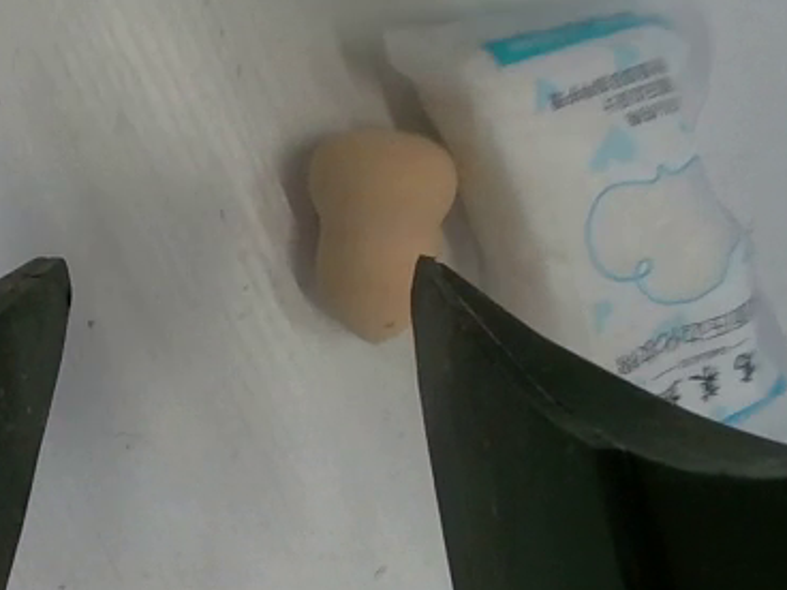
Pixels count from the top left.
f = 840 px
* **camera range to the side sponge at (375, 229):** 21 centimeters.
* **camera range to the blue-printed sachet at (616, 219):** 21 centimeters.
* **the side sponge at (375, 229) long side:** 5 centimeters.
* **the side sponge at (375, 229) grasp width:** 3 centimeters.
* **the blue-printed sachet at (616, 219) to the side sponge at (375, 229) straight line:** 6 centimeters.
